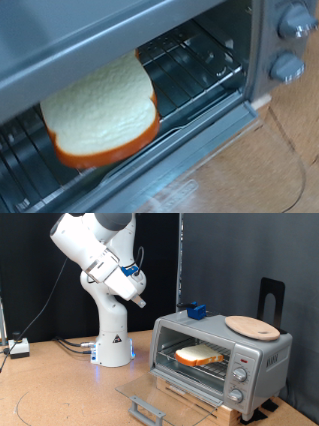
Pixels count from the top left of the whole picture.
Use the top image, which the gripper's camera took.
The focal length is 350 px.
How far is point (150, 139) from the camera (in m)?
0.31
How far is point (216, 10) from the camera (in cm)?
36.4
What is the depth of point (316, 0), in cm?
36.3
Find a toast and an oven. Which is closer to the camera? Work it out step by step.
Toast: at (102, 115), depth ≈ 30.9 cm
Oven: at (79, 21), depth ≈ 24.4 cm
Comparison: 24.4 < 30.9
Answer: oven
